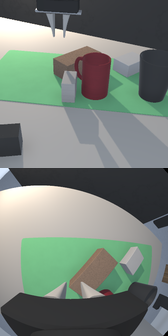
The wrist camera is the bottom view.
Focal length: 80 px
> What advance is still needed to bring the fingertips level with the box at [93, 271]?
~5.0 cm
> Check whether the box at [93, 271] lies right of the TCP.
yes
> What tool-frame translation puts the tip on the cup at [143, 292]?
22.2 cm right, 7.1 cm down, 1.1 cm forward
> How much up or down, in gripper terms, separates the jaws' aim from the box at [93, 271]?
1.0 cm up
